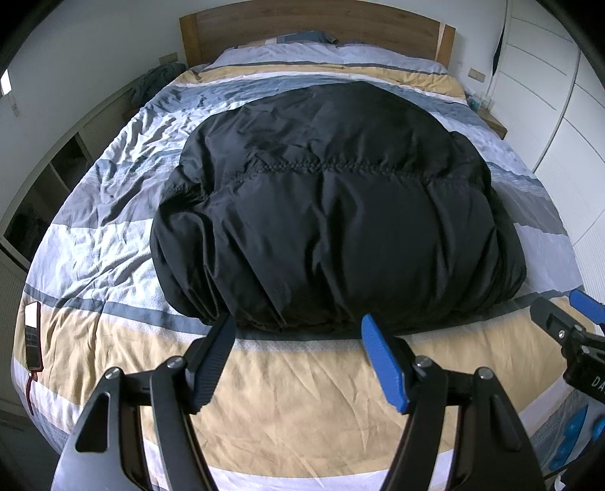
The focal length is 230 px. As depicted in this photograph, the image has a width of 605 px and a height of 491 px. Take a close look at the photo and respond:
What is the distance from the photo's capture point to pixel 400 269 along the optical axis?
19.9 centimetres

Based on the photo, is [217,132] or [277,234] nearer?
[277,234]

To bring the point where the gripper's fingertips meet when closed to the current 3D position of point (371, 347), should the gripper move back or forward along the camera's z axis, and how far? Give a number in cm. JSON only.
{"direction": "back", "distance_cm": 2.9}

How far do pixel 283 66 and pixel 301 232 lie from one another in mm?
1198

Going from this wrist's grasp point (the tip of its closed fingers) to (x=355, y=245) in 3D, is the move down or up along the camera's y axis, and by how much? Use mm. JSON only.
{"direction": "up", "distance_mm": 42}

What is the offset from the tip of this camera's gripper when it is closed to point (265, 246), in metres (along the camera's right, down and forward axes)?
(-0.031, -0.041, 0.076)

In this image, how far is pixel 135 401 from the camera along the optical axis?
2.24 inches

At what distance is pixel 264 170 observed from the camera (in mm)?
221

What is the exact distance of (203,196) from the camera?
0.263m

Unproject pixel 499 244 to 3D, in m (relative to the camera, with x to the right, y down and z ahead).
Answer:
(0.254, -0.012, 0.214)

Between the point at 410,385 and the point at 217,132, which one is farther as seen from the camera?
the point at 217,132

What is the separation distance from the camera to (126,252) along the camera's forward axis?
0.356m

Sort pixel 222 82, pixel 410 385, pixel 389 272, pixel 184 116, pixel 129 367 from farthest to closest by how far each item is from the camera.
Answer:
pixel 222 82
pixel 184 116
pixel 129 367
pixel 389 272
pixel 410 385

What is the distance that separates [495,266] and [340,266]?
0.192 metres

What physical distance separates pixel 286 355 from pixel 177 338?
6.15 inches

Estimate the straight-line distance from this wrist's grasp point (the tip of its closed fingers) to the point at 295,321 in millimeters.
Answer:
102

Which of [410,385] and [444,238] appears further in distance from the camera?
[444,238]

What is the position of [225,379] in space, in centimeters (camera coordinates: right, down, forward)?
(-9.6, 16.1, 25.4)

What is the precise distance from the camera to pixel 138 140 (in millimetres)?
577

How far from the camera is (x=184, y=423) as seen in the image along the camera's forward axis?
4.6cm

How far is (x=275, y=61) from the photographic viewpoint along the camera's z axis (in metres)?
0.927

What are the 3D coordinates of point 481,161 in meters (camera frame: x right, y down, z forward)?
(0.286, -0.147, 0.260)

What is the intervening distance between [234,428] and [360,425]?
6.08 inches

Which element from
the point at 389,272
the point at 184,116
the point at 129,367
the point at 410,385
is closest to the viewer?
the point at 410,385

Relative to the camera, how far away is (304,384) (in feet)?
0.823

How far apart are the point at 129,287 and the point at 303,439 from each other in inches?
14.07

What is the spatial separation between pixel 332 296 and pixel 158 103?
1.076m
